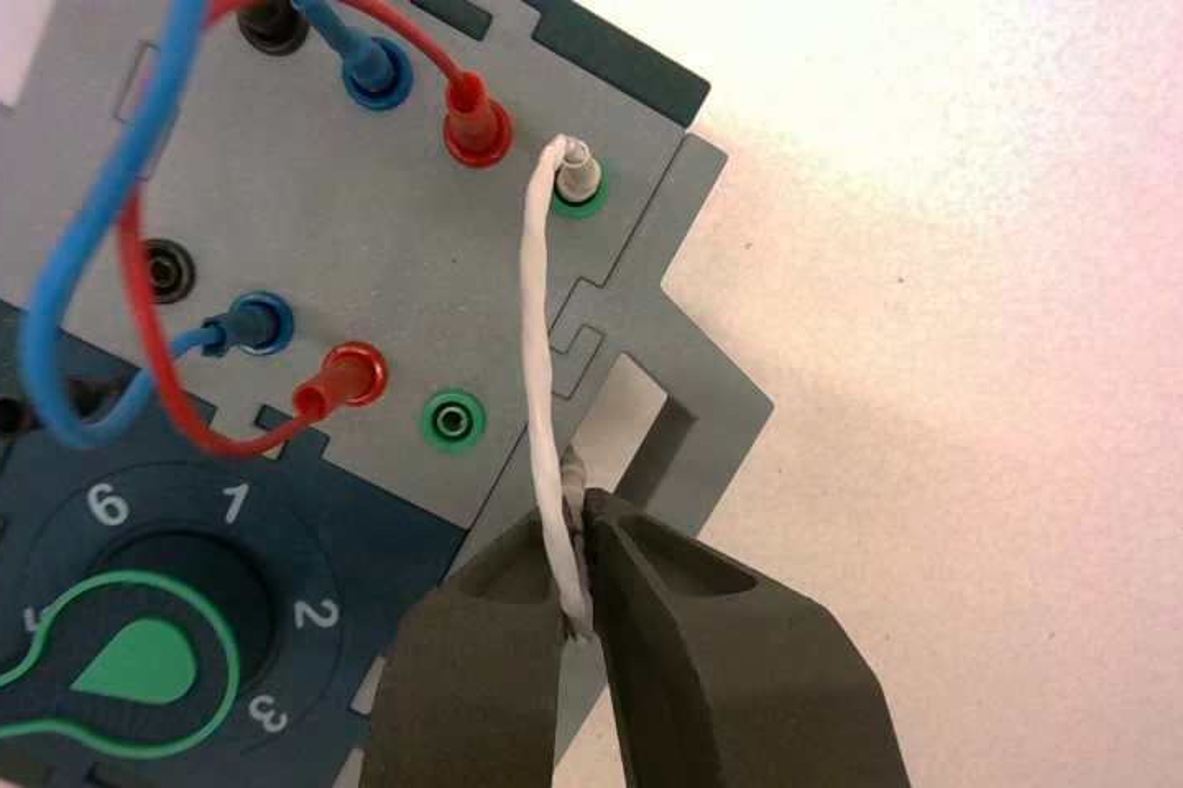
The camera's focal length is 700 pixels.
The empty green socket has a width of 1.4 cm.
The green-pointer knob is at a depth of 14.0 cm.
